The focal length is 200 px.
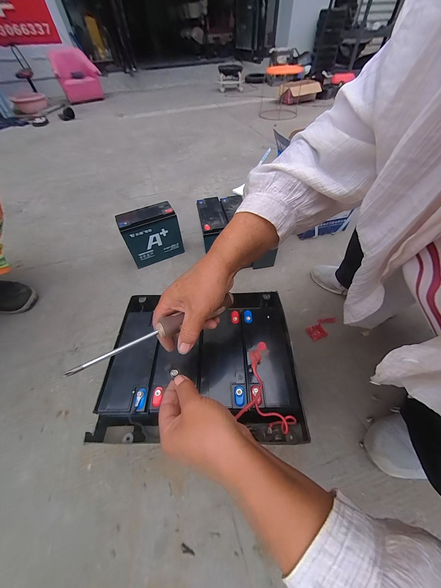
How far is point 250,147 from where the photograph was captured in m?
1.603

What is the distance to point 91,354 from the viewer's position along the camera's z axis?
22.07 inches

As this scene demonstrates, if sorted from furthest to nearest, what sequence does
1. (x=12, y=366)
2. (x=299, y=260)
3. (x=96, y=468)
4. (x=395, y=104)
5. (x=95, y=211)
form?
(x=95, y=211)
(x=299, y=260)
(x=12, y=366)
(x=96, y=468)
(x=395, y=104)

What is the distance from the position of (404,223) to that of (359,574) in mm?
277

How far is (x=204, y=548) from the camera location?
35.1 cm

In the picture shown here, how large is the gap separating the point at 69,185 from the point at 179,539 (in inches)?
65.62

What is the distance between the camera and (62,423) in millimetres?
470

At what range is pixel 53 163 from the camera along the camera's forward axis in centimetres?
148.7

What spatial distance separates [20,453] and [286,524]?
569 mm

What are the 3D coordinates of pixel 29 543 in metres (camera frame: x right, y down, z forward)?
(-0.332, 0.432, 0.355)

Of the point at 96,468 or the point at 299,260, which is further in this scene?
the point at 299,260

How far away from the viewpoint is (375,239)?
0.786ft

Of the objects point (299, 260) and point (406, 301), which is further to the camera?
point (299, 260)

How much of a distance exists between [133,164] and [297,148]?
1.565 m

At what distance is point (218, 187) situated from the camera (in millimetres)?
1180

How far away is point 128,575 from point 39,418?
350 mm

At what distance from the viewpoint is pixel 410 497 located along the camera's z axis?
38.5 centimetres

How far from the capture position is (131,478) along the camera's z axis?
0.411m

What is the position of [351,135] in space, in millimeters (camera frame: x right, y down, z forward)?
(142, -172, 222)

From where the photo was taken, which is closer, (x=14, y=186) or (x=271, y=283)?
(x=271, y=283)

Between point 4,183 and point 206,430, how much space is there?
1802 millimetres

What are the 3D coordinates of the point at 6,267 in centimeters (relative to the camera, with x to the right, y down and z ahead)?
(-59.2, -7.4, 56.6)

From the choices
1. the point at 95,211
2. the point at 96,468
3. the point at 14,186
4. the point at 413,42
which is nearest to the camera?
the point at 413,42
